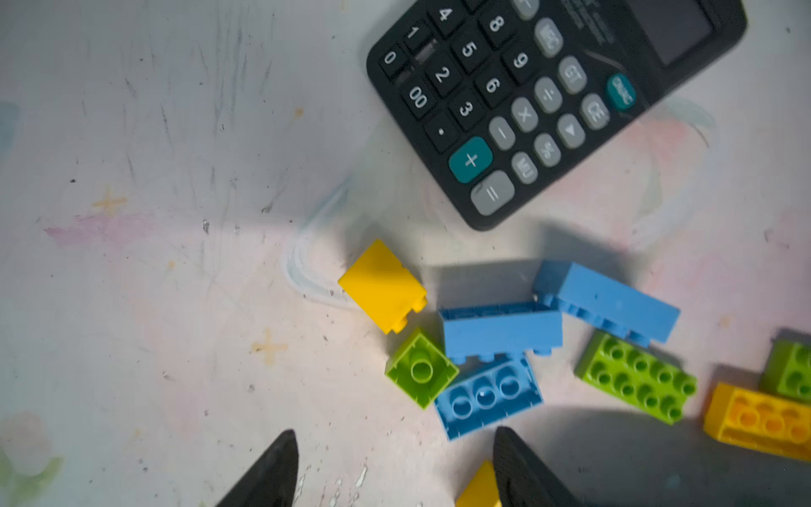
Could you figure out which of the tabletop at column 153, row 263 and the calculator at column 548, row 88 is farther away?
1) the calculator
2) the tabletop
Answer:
2
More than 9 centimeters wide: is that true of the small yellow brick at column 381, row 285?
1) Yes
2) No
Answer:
2
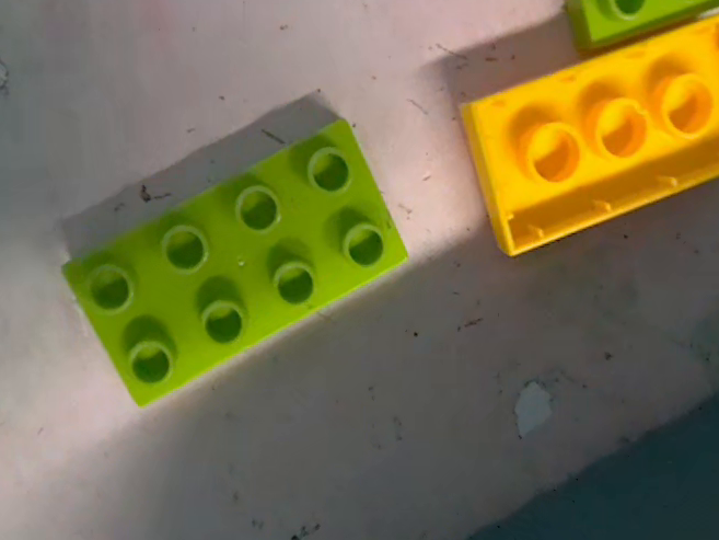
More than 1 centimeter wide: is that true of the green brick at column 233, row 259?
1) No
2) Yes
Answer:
2
